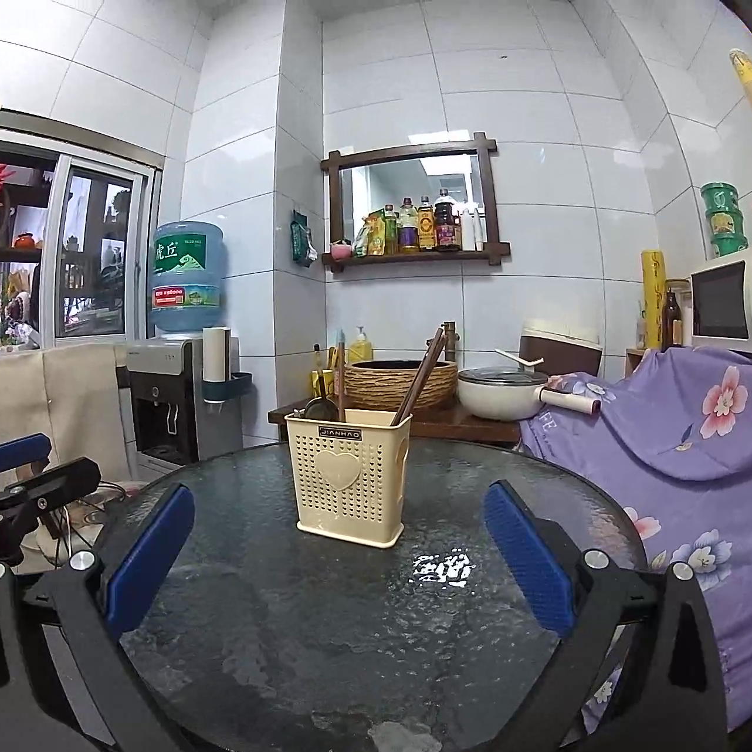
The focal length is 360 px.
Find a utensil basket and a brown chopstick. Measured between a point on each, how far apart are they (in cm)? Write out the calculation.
Utensil basket: at (349, 470), depth ≈ 40.2 cm
Brown chopstick: at (427, 363), depth ≈ 42.6 cm
Gap across the image ≈ 15.4 cm
Depth gap = 42.6 - 40.2 = 2.4 cm
Straight-line distance = √(gap across the image² + depth gap²) = √(15.4² + 2.4²) = 15.6 cm
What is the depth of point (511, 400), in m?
0.894
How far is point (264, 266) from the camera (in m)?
1.209
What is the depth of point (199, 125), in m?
1.277
